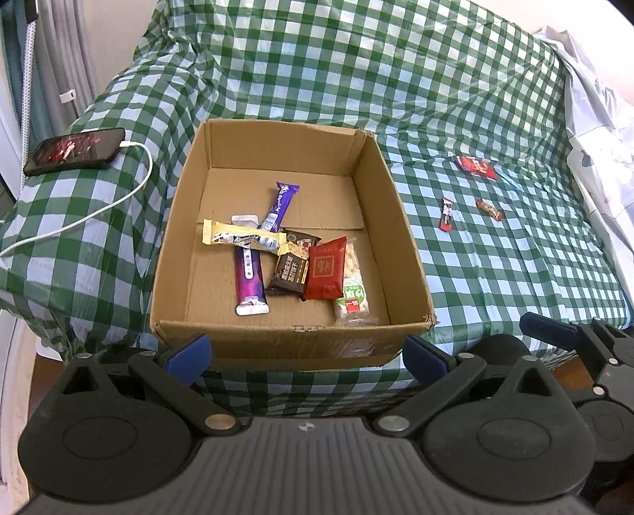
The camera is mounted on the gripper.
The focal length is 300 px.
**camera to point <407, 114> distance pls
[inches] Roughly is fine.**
The depth is 27 inches.

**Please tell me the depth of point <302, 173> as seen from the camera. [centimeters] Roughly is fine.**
Close to 53 centimeters.

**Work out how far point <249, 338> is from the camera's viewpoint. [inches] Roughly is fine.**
10 inches or so.

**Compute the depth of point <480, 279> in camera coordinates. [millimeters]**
Depth: 482 millimeters.

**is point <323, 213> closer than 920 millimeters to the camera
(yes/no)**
yes

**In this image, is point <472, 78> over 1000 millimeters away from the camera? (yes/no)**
no

